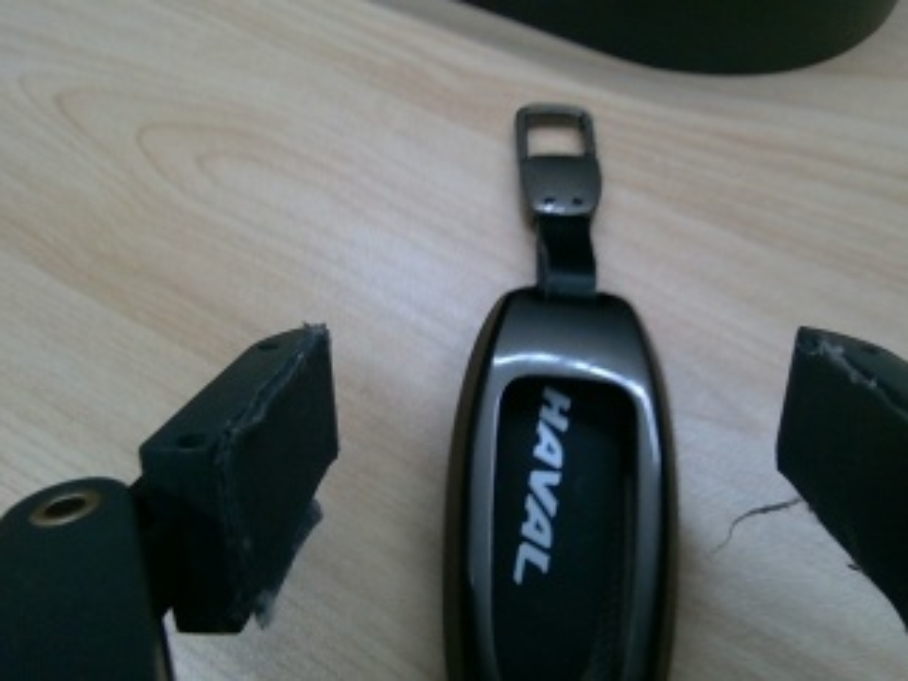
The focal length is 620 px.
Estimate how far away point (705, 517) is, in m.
0.123
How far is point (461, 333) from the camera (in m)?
0.141
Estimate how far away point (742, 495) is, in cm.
12.6
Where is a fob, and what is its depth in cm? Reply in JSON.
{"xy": [560, 503], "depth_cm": 11.1}
